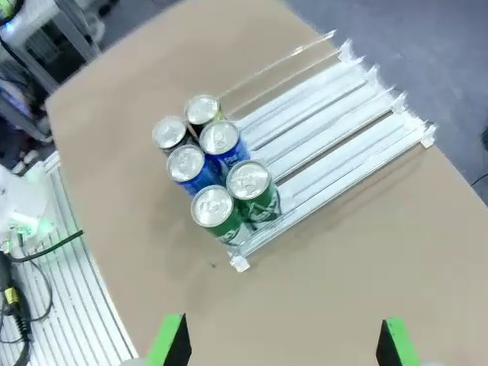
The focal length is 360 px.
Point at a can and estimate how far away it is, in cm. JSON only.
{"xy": [213, 211], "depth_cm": 41.7}
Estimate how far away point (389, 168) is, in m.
0.547
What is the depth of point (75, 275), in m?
0.723
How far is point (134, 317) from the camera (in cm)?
54.2
